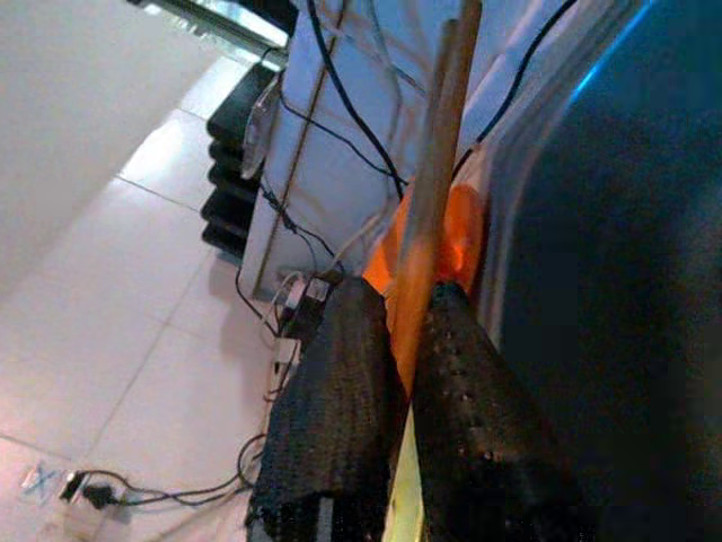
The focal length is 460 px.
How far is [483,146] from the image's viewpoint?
1.578 ft

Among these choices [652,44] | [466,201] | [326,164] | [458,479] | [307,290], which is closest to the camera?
[458,479]

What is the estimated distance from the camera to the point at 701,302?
1.125 ft

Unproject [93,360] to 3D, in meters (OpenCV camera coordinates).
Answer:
(-0.483, 0.179, 0.834)

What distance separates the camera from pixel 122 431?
795 millimetres

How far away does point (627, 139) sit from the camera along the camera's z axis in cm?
34.6

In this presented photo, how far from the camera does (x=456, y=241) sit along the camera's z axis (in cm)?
38.7

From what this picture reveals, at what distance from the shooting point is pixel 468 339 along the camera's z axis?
0.07 m

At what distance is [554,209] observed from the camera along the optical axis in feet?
1.18

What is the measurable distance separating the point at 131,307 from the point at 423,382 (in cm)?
94.1

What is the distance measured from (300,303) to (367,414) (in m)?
0.73

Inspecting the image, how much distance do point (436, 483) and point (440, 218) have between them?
0.05 metres

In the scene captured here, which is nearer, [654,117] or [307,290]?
[654,117]

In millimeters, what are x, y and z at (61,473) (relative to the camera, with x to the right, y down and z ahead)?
(-482, 344, 744)

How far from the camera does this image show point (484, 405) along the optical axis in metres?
0.06

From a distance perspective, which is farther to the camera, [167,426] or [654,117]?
[167,426]

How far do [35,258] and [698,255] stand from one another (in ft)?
3.42

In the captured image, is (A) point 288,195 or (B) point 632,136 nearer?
(B) point 632,136

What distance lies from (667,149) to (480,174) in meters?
0.16

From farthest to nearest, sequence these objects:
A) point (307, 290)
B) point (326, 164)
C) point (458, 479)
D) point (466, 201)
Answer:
point (307, 290), point (326, 164), point (466, 201), point (458, 479)

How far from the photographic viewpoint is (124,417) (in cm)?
80.7

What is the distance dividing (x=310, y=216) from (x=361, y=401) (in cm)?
65.3

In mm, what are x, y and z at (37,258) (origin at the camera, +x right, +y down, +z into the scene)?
(-620, -10, 887)
